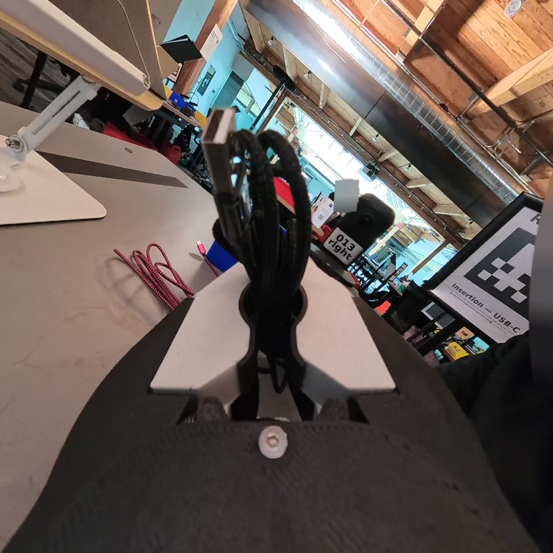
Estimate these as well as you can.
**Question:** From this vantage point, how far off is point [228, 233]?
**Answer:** Approx. 0.074 meters.

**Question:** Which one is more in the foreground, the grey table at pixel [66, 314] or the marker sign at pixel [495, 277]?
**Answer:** The grey table.

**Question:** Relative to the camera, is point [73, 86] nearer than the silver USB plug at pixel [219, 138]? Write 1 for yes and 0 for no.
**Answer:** 0

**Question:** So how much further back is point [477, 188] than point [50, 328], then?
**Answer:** Approx. 3.689 meters.

